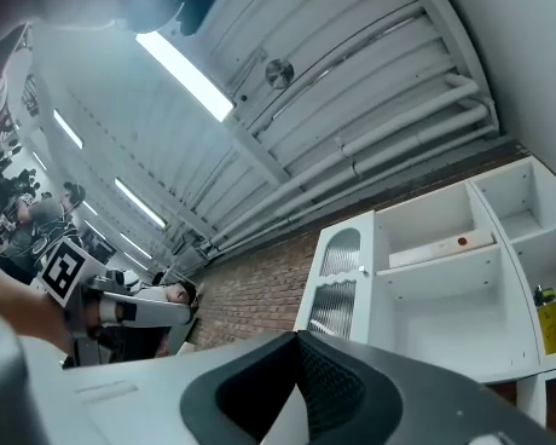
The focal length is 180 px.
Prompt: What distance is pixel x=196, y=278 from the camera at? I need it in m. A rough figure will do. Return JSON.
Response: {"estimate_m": 3.77}

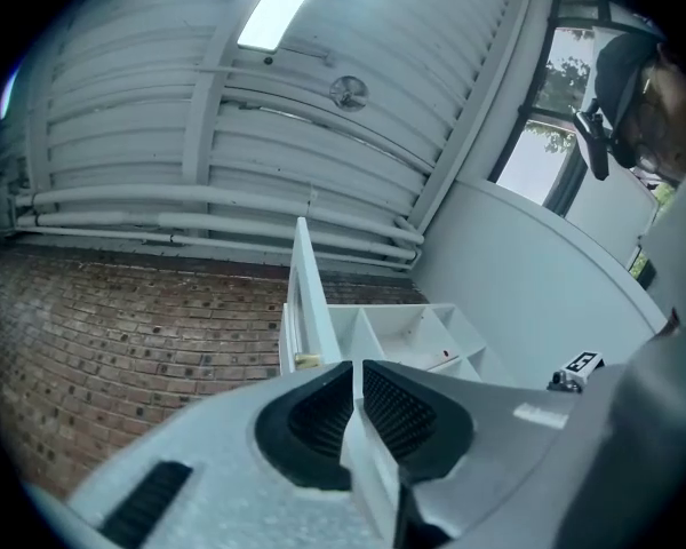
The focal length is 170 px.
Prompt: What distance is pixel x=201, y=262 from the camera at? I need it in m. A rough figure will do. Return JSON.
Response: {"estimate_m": 0.95}

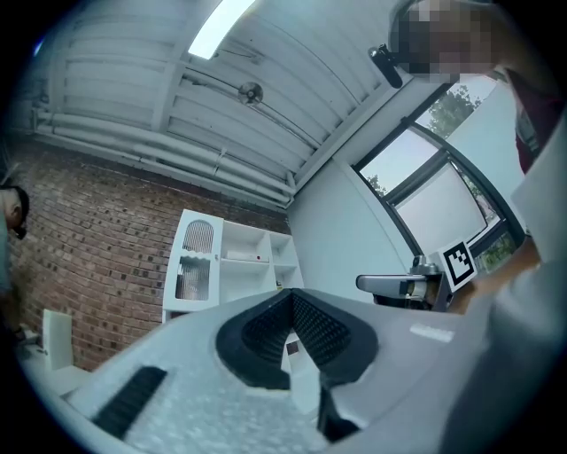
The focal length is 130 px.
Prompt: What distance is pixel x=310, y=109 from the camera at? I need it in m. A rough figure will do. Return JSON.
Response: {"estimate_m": 1.22}

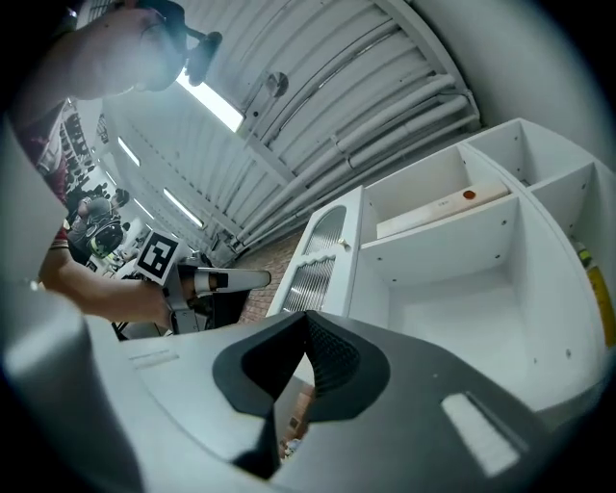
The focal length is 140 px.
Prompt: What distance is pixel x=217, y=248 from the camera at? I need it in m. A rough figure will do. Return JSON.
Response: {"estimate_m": 3.53}

